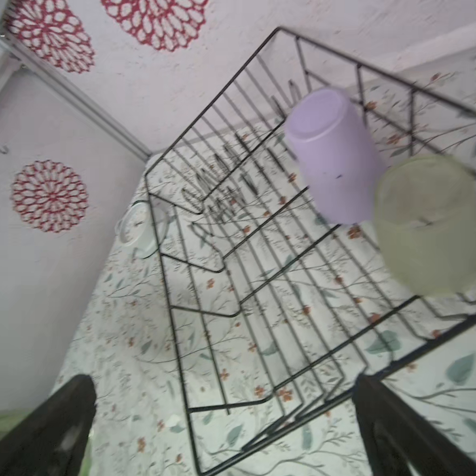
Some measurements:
To turn away from the lilac cup, should the wrist camera pan left or right? Answer: left
Of the two upright gridlines in a rule-of-thirds overlay, which one, left or right, is closer to the lilac cup? Answer: right
